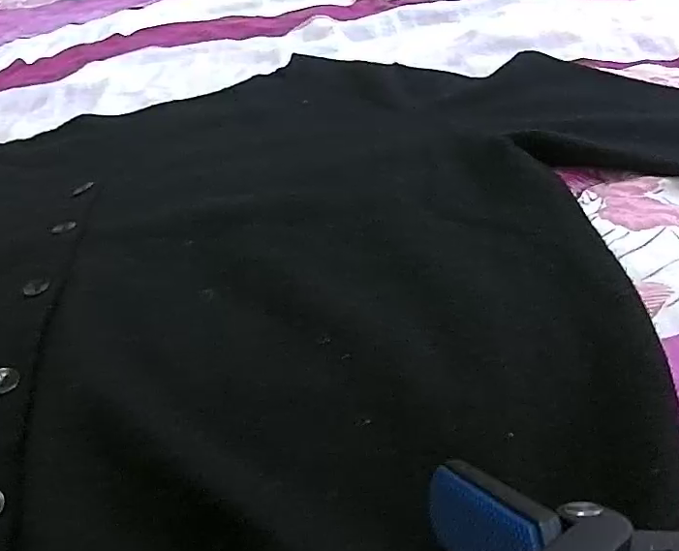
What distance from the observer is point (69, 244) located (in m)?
0.306

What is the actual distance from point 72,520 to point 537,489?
0.132 meters

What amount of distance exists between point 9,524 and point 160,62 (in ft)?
1.549

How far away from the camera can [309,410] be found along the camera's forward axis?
0.710ft

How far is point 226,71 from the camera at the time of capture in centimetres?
54.0

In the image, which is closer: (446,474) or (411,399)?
(446,474)

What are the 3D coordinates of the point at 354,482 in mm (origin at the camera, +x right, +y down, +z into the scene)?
(5, 57, 195)

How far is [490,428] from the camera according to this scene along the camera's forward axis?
0.203m

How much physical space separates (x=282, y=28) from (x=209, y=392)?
512 millimetres

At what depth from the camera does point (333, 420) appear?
0.212 meters

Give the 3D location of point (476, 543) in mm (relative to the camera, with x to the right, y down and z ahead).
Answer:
(25, 45, 117)

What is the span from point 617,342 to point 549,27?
35.4 cm

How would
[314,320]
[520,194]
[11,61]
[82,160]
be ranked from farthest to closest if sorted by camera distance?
[11,61], [82,160], [520,194], [314,320]

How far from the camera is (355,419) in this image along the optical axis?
21.2cm

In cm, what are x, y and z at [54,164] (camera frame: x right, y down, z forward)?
(-17.5, -7.1, 42.0)

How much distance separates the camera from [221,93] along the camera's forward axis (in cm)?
48.6

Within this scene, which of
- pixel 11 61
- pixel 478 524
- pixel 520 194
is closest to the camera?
pixel 478 524

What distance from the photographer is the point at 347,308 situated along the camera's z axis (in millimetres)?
248

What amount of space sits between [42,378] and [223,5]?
704 millimetres

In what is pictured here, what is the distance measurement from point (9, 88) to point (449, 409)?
0.635 metres

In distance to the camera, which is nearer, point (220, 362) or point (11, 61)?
point (220, 362)

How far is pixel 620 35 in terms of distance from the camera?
482 mm

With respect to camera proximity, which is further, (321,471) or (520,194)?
(520,194)
